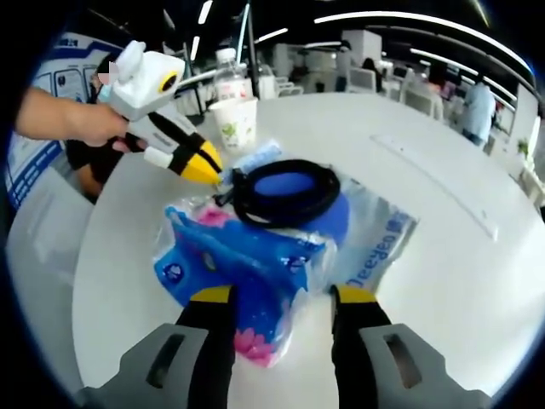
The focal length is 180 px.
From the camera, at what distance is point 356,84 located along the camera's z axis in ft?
6.496

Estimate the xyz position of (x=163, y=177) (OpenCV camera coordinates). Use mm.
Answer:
(-193, -48, 251)

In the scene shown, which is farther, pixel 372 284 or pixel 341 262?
pixel 341 262

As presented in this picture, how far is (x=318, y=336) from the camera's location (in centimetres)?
9.7

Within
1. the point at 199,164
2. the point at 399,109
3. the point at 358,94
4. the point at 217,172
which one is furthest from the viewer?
the point at 358,94

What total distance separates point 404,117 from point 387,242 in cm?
57.5

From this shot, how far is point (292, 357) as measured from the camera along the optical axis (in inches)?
3.44

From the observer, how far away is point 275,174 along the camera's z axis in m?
0.205

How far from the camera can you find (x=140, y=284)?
123 mm

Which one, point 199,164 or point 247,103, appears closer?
point 199,164

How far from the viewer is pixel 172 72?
114 mm

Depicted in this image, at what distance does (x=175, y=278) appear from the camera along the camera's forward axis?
118 mm

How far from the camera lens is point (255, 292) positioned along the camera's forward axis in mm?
102

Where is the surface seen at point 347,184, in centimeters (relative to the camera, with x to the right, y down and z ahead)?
(7.0, -2.3, 17.9)

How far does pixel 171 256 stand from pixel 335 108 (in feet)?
1.741

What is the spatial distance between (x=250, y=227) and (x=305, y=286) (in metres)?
0.066

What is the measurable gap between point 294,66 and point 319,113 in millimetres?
4152
